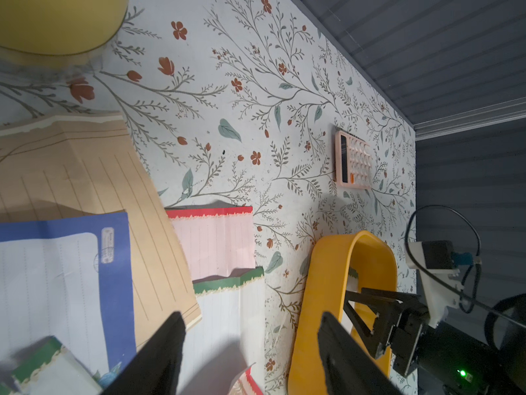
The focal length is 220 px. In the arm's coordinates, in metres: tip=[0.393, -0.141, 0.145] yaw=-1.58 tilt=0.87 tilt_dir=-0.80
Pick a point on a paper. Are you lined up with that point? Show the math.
Paper: pixel (214, 232)
Going straight down, the gripper lands at: (160, 274)
Gap right in the image ≈ 0.053 m
Gap up in the image ≈ 0.030 m
Image right, in the arm's axes = (cos(yaw), sin(yaw)) = (cos(-1.58), sin(-1.58)) = (-0.009, -1.000)
Image up, in the arm's axes = (-sin(yaw), cos(yaw)) = (1.000, -0.009)
Move = gap right · image right + gap up · image up = 0.053 · (-0.009, -1.000) + 0.030 · (1.000, -0.009) = (0.030, -0.053) m
Goal = tip + move = (0.393, -0.141) + (0.030, -0.053) = (0.423, -0.194) m
Distance to move = √(0.030² + (-0.053)²) = 0.061 m
Lined up (within 0.02 m)? 0.061 ≥ 0.02, so no
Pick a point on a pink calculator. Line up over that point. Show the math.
Pink calculator: pixel (354, 161)
Going straight down, the gripper lands at: (160, 274)
Gap right in the image ≈ 0.325 m
Gap up in the image ≈ 0.139 m
Image right, in the arm's axes = (cos(yaw), sin(yaw)) = (cos(-1.58), sin(-1.58)) = (-0.009, -1.000)
Image up, in the arm's axes = (-sin(yaw), cos(yaw)) = (1.000, -0.009)
Move = gap right · image right + gap up · image up = 0.325 · (-0.009, -1.000) + 0.139 · (1.000, -0.009) = (0.136, -0.326) m
Goal = tip + move = (0.393, -0.141) + (0.136, -0.326) = (0.529, -0.467) m
Distance to move = √(0.136² + (-0.326)²) = 0.353 m
Lined up before the move (within 0.02 m)? 0.353 ≥ 0.02, so no
